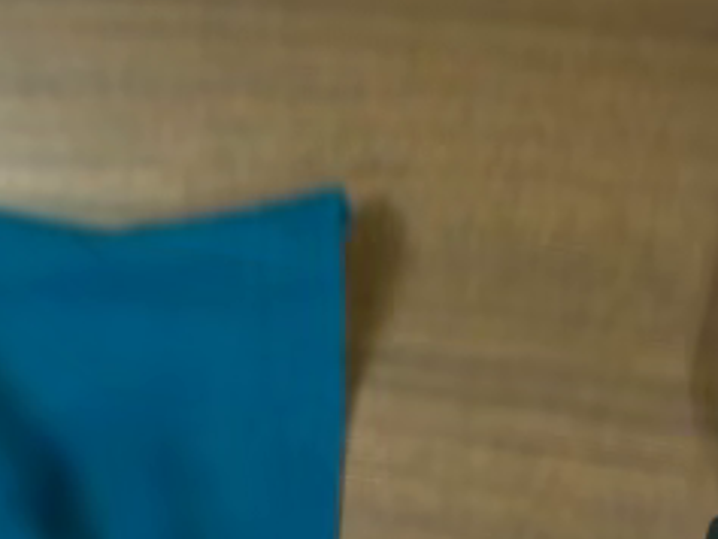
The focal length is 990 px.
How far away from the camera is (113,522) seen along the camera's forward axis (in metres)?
0.31

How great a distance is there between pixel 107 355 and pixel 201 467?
4.9cm

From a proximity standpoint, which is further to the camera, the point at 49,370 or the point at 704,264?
the point at 49,370

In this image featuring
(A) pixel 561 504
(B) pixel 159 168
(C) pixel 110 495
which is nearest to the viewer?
(A) pixel 561 504

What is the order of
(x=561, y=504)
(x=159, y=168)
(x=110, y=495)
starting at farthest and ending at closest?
(x=159, y=168) > (x=110, y=495) > (x=561, y=504)

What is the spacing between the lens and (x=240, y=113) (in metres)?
0.34

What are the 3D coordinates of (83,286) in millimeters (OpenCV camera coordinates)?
(-94, 6, 328)

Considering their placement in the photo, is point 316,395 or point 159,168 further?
point 159,168

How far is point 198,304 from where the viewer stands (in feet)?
1.05

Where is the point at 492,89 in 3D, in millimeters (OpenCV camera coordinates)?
(43, -59, 324)

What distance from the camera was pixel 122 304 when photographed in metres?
0.32

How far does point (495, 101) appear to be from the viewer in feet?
1.06

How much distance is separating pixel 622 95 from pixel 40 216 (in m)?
0.20

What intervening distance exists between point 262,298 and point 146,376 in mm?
45

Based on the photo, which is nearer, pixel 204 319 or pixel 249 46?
pixel 204 319

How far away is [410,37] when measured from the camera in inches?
13.08

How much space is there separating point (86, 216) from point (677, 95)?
19.9cm

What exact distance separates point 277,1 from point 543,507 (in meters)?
0.19

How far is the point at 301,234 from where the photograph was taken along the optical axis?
12.55 inches

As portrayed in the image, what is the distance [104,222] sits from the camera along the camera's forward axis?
334 millimetres

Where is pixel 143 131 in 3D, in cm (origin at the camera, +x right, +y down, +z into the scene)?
(-7.6, -4.9, 34.0)

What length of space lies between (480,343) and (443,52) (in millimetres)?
98

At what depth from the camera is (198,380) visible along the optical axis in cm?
31.5
